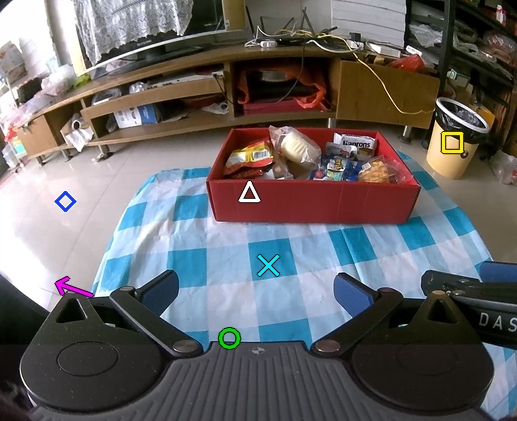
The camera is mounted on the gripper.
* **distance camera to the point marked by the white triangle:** 29.3 centimeters
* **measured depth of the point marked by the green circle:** 23.1 centimeters
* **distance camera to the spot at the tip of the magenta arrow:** 58.5 centimeters
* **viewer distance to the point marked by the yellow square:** 65.1 centimeters
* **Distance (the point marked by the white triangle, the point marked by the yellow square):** 86.1 centimeters
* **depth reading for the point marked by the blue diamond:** 86.4 centimeters
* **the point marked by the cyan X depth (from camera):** 28.9 centimeters
